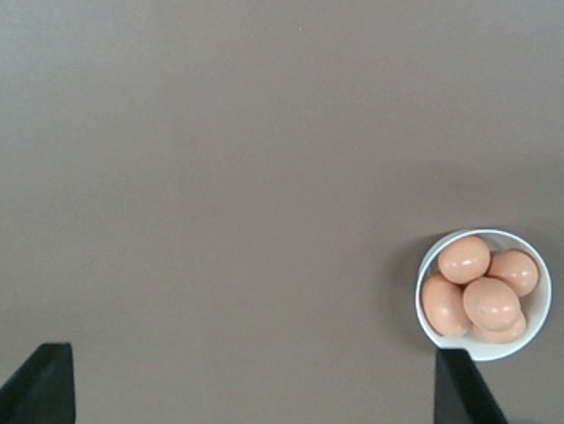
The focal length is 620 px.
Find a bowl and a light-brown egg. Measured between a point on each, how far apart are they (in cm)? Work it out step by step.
Bowl: pixel (499, 241), depth ≈ 55.3 cm
Light-brown egg: pixel (513, 268), depth ≈ 53.2 cm
Gap across the image ≈ 2.1 cm
Depth gap = 55.3 - 53.2 = 2.1 cm
Distance = sqrt(gap across the image^2 + depth gap^2) = sqrt(2.1^2 + 2.1^2) = 3.0 cm
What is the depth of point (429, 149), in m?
0.564
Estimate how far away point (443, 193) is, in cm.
56.9
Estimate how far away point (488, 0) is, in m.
0.549
